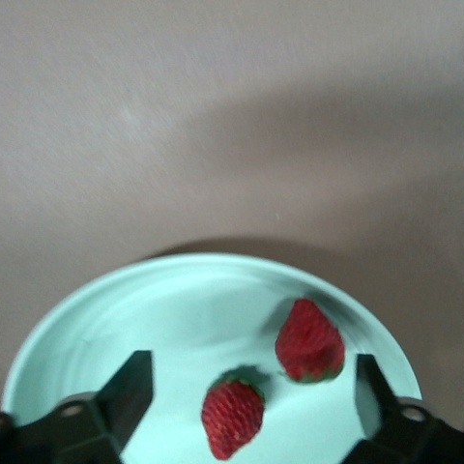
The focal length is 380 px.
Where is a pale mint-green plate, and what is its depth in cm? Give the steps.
Location: (210, 311)
Edge pixels: (16, 358), (405, 358)
Size in pixels = 405 − 16 = 389 px
Real size ≈ 17.8 cm
Depth = focal length × real size / size in pixels = 380 × 17.8 / 389 = 17.4 cm
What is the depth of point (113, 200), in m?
0.17
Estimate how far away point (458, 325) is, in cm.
19.2
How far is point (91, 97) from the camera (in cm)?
15.8
